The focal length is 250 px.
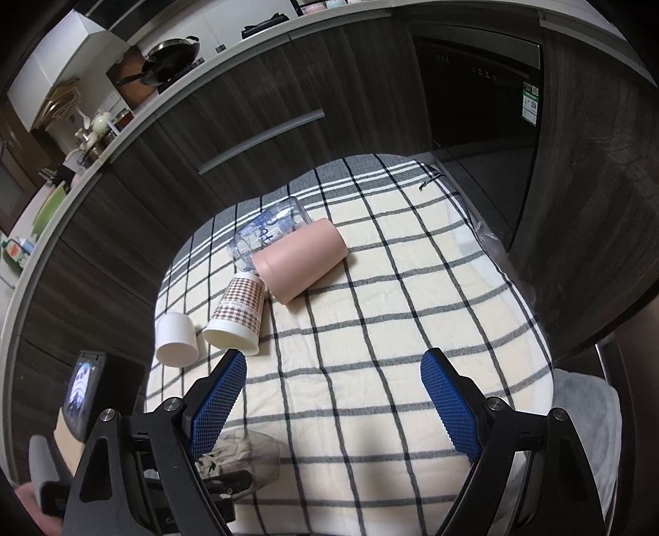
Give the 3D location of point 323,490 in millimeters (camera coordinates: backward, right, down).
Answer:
(-200, -11, 215)

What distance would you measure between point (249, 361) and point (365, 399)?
0.159 m

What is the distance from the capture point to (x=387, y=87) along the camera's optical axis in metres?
0.738

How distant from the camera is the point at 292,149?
36.99 inches

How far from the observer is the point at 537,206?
410mm

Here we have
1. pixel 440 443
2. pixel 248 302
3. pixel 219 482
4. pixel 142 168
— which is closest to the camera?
pixel 219 482

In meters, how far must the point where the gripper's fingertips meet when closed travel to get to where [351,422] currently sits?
0.151

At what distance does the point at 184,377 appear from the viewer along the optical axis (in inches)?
12.95

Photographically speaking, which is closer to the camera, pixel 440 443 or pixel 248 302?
pixel 440 443

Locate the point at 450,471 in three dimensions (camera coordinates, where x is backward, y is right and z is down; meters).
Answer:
(-0.175, 0.112, 0.180)

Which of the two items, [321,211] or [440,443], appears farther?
[321,211]

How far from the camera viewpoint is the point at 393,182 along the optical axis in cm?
39.0

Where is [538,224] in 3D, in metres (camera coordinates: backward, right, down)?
(-0.432, 0.470, -0.136)

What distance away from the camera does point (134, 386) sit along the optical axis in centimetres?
9.7

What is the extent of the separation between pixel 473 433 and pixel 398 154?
3.810 feet

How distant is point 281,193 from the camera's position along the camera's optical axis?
0.477 m

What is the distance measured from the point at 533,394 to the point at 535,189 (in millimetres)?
449

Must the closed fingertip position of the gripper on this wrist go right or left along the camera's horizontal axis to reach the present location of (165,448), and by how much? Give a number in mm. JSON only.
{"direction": "left", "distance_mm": 51}

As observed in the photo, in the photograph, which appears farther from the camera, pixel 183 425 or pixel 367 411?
pixel 367 411

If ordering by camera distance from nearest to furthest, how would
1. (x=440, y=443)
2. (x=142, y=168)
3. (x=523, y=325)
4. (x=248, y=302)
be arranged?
(x=440, y=443), (x=523, y=325), (x=248, y=302), (x=142, y=168)

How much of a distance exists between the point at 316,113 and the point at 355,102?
15.6 centimetres

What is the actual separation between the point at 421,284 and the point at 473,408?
0.231 m

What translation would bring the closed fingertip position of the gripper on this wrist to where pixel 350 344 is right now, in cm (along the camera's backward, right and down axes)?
(-15.2, 1.8, 3.2)

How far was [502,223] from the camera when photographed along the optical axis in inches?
24.16

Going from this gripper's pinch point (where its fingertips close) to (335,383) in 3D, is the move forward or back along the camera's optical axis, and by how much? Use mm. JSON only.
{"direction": "forward", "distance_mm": 133}

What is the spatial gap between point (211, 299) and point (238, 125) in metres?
0.785

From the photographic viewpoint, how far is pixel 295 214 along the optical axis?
32.9cm
